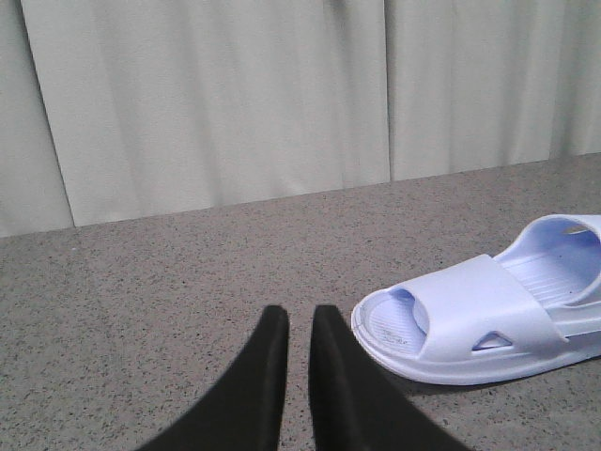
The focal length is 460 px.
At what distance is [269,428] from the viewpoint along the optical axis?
0.214 ft

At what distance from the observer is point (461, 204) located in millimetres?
594

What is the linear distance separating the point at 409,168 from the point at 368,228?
17.0 cm

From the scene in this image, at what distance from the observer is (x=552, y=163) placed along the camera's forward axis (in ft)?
2.291

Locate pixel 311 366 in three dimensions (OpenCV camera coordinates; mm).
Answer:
(2, 36, 106)

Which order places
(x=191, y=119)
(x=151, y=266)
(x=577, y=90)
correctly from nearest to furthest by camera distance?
(x=151, y=266), (x=191, y=119), (x=577, y=90)

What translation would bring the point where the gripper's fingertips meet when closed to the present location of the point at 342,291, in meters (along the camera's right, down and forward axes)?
(0.039, 0.047, 0.323)

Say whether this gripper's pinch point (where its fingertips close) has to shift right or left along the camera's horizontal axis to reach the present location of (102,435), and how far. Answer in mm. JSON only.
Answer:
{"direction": "left", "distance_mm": 131}

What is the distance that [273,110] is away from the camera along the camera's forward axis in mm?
601

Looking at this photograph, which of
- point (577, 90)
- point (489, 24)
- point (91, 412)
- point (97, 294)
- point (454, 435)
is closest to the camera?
point (454, 435)

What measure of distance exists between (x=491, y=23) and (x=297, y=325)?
0.494 m

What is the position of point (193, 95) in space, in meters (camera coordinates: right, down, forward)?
(-0.132, -0.137, 0.571)

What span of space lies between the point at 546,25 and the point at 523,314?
0.502 m

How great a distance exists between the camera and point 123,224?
0.596 meters

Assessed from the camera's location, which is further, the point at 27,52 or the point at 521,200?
the point at 521,200

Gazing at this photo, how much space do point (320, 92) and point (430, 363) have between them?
393 millimetres

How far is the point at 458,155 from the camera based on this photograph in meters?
0.693

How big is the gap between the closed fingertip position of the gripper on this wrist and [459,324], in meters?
0.221

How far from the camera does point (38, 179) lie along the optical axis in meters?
0.560

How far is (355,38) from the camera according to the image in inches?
23.17

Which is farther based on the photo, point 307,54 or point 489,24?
point 489,24

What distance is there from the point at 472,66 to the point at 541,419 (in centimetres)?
48.6

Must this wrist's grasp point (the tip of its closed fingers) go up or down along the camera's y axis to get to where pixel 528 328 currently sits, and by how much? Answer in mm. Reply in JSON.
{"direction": "down", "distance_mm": 44}

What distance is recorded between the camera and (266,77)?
58.3 centimetres

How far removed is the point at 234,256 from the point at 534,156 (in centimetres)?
49.6

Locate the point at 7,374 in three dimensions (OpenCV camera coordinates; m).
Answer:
(-0.229, 0.131, 0.364)

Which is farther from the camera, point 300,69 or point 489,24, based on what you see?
point 489,24
